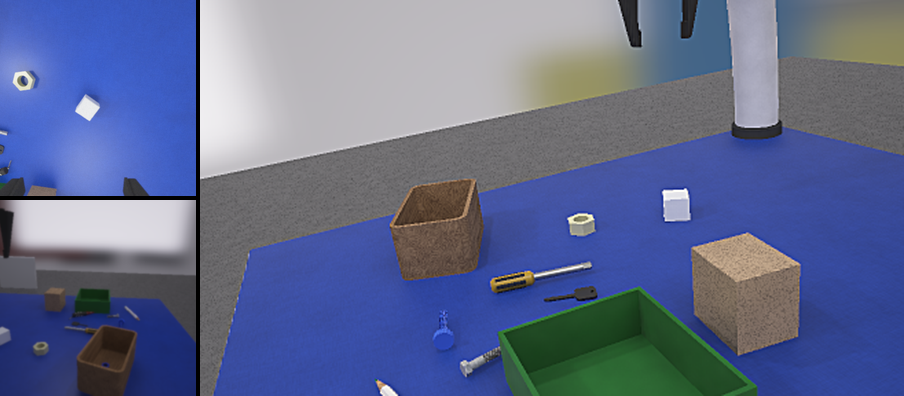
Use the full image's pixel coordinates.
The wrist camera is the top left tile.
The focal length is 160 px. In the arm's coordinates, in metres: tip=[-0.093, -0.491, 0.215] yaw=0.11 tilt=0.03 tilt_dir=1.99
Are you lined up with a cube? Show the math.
Cube: at (87, 107)
Where the gripper would land: (83, 108)
Offset right in the image ≈ 0.007 m
Offset up in the image ≈ 0.002 m
Image right, in the arm's axes = (cos(yaw), sin(yaw)) = (cos(0.11), sin(0.11)) = (0.994, 0.110)
Image up, in the arm's axes = (-sin(yaw), cos(yaw)) = (-0.110, 0.994)
Move = offset right · image right + offset up · image up = 0.007 · (0.994, 0.110) + 0.002 · (-0.110, 0.994) = (0.007, 0.003) m
New position = tip + move = (-0.093, -0.491) + (0.007, 0.003) = (-0.086, -0.488) m
Distance to move = √(0.007² + 0.003²) = 0.008 m
Lined up (within 0.02 m)? 0.008 < 0.02, so yes
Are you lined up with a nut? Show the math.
Nut: at (19, 81)
Where the gripper would land: (83, 108)
Offset right in the image ≈ -0.121 m
Offset up in the image ≈ 0.045 m
Image right, in the arm's axes = (cos(yaw), sin(yaw)) = (cos(0.11), sin(0.11)) = (0.994, 0.110)
Image up, in the arm's axes = (-sin(yaw), cos(yaw)) = (-0.110, 0.994)
Move = offset right · image right + offset up · image up = -0.121 · (0.994, 0.110) + 0.045 · (-0.110, 0.994) = (-0.125, 0.031) m
New position = tip + move = (-0.093, -0.491) + (-0.125, 0.031) = (-0.218, -0.460) m
Distance to move = √((-0.125)² + 0.031²) = 0.129 m
Lined up (within 0.02 m)? 0.129 ≥ 0.02, so no
